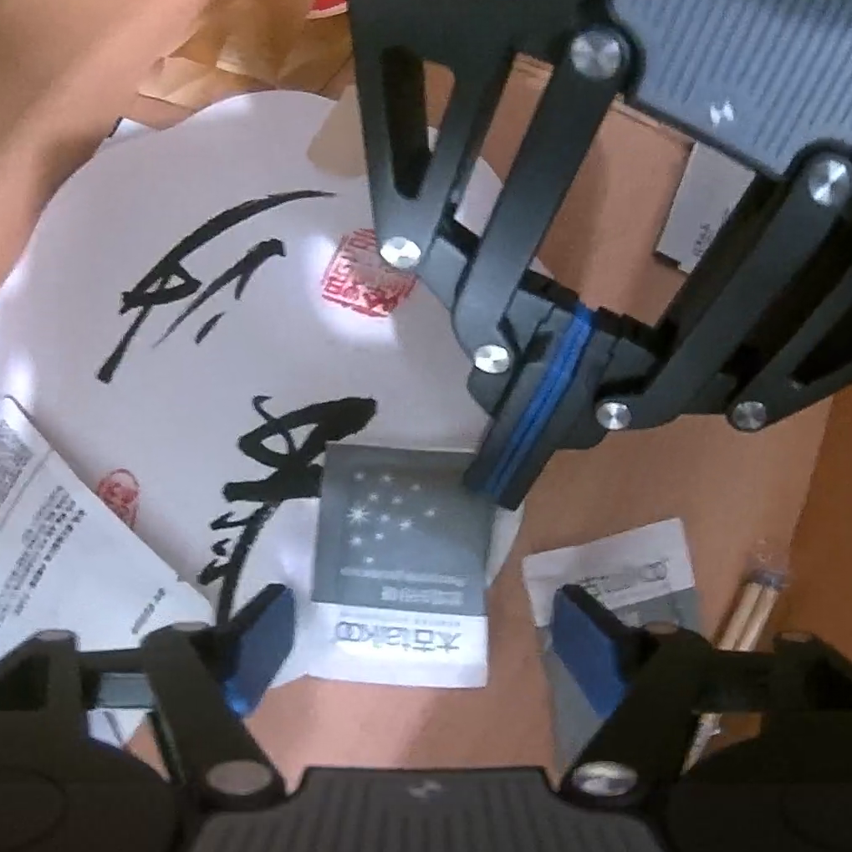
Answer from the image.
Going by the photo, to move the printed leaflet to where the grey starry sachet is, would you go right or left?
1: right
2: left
1
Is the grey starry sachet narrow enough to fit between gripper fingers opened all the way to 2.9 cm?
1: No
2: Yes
1
